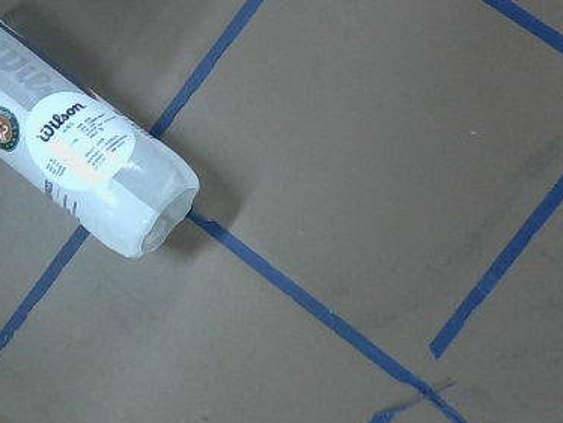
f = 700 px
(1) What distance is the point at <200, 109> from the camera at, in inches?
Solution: 19.4 inches
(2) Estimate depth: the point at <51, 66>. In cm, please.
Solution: 45.4 centimeters
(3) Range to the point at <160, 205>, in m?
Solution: 0.422 meters
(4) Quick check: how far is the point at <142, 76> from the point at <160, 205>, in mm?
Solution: 125 millimeters
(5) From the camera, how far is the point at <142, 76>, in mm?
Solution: 500 millimeters
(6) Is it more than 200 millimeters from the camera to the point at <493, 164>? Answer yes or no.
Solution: Yes
